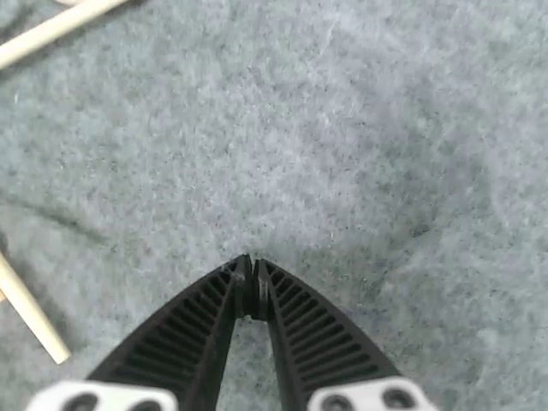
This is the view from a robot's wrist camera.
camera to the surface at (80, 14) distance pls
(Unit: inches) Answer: The surface at (80, 14) sits about 5.8 in away.
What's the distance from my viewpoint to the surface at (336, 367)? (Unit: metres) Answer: 0.083 m.
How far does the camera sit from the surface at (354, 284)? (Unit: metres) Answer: The surface at (354, 284) sits about 0.148 m away.
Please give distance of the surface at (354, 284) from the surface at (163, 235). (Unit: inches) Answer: Roughly 2.9 in in a straight line.
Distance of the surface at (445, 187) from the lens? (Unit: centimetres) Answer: It's about 16.1 cm away.
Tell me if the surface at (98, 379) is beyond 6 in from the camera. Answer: No
